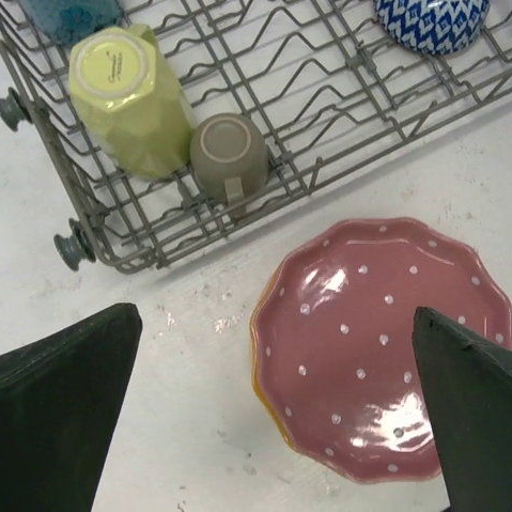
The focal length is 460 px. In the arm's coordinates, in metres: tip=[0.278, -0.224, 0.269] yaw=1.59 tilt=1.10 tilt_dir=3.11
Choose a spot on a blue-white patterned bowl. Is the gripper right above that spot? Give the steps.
Blue-white patterned bowl: at (433, 25)
Going straight down, the gripper lands at: (262, 340)
Error right in the picture ≈ 0.151 m
Error up in the picture ≈ 0.285 m
Picture right, in the arm's axes = (cos(yaw), sin(yaw)) = (cos(1.59), sin(1.59)) = (-0.019, 1.000)
Picture up, in the arm's axes = (-sin(yaw), cos(yaw)) = (-1.000, -0.019)
Move = error right × picture right + error up × picture up = 0.151 × (-0.019, 1.000) + 0.285 × (-1.000, -0.019) = (-0.288, 0.146) m
Goal = tip + move = (0.278, -0.224) + (-0.288, 0.146) = (-0.010, -0.078) m
Length of the move = √((-0.288)² + 0.146²) = 0.323 m
Lined up (within 0.02 m)? 0.323 ≥ 0.02, so no
